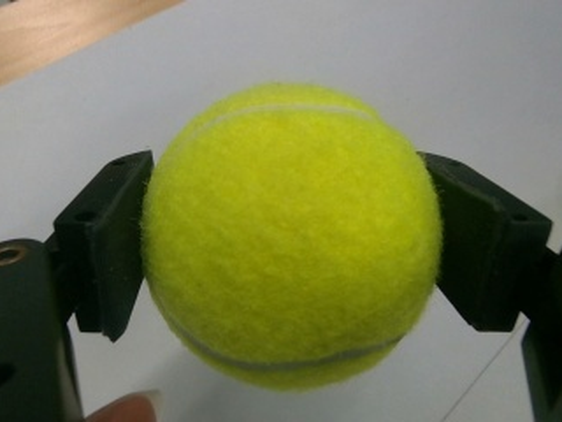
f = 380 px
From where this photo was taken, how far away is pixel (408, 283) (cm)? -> Its depth is about 8 cm.
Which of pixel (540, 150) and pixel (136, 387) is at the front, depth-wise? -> The nearer one is pixel (136, 387).
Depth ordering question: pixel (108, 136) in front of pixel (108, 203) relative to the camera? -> no
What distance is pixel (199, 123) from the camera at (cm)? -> Depth: 9 cm.
